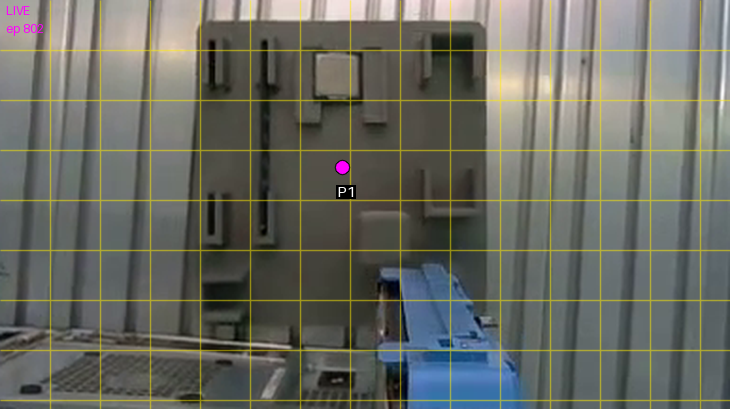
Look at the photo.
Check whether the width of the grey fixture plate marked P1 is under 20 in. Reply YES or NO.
YES
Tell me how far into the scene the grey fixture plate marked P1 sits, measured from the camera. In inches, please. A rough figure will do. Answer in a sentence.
The grey fixture plate marked P1 sits about 21 in away.
